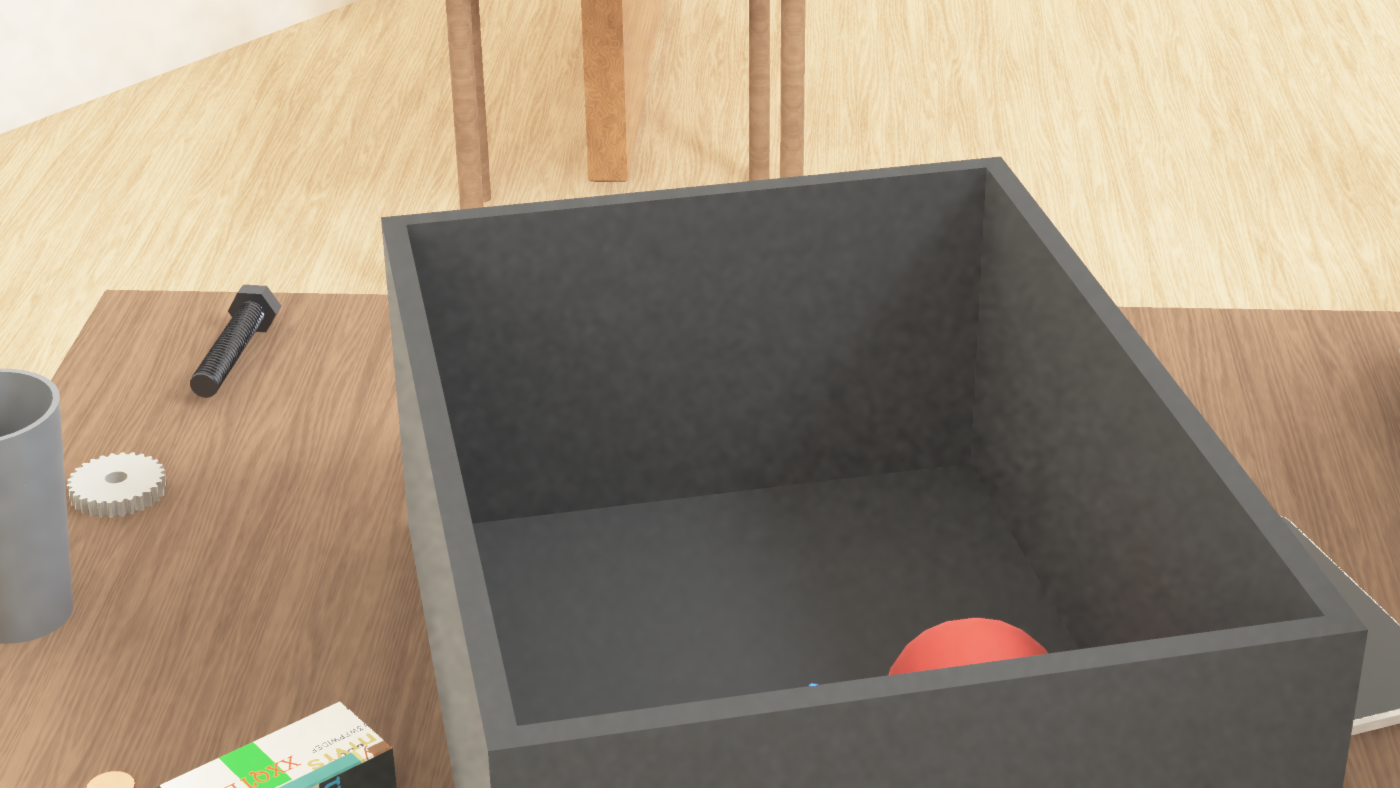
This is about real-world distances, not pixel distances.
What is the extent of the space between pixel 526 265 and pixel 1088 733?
41.3cm

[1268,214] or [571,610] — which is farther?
[1268,214]

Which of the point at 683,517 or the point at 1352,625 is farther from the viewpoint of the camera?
the point at 683,517

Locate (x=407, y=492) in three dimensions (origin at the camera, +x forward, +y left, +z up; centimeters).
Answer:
(112.9, 14.2, -4.8)

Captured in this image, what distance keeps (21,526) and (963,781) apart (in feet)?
1.57

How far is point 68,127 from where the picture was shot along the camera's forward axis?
3390mm

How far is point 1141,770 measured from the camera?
80.0 cm

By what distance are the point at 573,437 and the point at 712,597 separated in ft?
0.36

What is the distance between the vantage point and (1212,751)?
80.3cm

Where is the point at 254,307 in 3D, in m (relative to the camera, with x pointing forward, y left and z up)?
(1.327, 0.254, 0.049)

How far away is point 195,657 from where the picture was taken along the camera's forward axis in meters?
1.07

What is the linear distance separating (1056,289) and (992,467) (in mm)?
153

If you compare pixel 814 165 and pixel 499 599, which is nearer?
pixel 499 599

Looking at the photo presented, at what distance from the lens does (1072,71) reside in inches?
138.88

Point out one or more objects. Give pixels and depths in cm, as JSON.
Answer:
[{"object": "bolt", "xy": [235, 337], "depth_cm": 129.8}]

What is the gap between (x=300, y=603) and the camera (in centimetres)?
110.6

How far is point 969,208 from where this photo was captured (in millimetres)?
1128

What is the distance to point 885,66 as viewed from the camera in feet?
11.66
